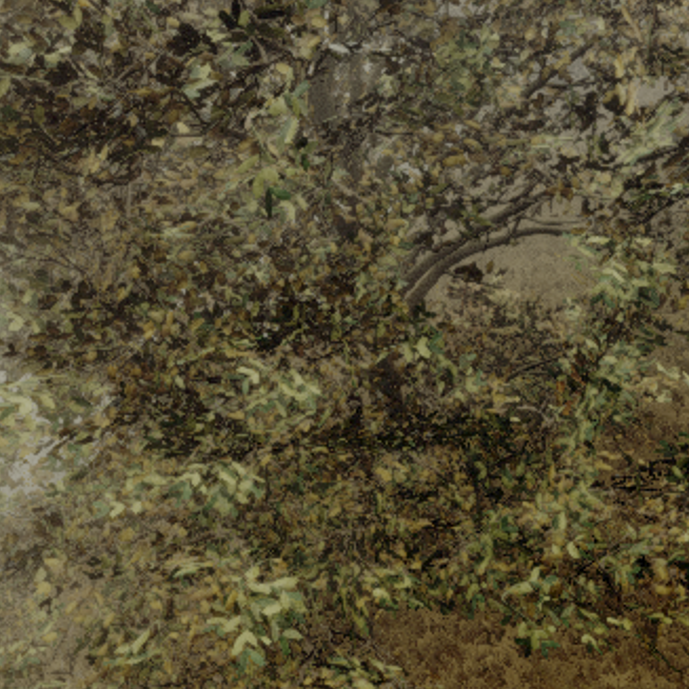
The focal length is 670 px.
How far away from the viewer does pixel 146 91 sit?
3.66 metres

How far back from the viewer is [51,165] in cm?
465

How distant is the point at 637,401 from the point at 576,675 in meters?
4.36

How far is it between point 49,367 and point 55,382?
6.1 inches

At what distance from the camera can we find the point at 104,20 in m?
3.81

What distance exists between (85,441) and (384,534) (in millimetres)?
3437

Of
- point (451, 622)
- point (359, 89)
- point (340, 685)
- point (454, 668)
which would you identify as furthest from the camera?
point (451, 622)

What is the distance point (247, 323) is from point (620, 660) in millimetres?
8671

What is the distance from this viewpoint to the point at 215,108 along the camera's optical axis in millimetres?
4678

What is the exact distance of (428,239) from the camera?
8.02 m

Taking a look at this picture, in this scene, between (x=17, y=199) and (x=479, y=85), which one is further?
(x=479, y=85)

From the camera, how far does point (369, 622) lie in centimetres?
935

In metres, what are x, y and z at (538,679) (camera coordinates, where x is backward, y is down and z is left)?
(-10.97, 5.02, -2.92)

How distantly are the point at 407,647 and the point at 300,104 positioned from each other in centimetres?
1094

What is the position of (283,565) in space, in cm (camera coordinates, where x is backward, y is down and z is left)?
(-580, 179, 52)

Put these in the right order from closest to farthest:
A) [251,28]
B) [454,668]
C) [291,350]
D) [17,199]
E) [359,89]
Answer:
1. [251,28]
2. [17,199]
3. [291,350]
4. [359,89]
5. [454,668]

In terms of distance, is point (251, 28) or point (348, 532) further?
point (348, 532)

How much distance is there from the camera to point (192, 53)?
417 cm

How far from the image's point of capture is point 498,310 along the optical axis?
13512 millimetres

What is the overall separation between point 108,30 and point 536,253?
18631 mm

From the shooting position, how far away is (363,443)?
5.72 meters

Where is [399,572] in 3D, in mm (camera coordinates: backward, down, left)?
(-7323, 2313, -549)
